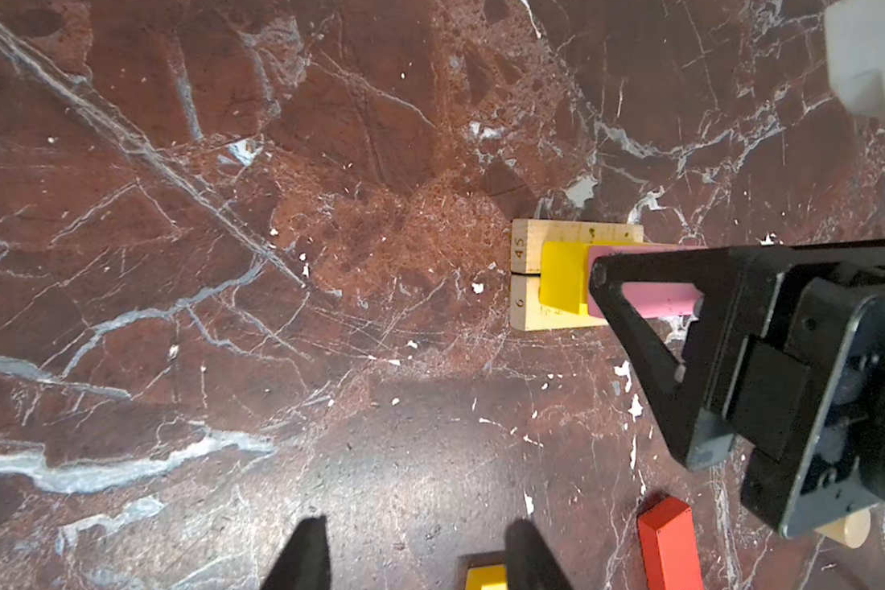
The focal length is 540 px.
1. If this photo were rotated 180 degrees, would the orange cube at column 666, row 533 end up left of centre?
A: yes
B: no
A
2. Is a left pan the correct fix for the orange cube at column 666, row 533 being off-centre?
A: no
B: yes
A
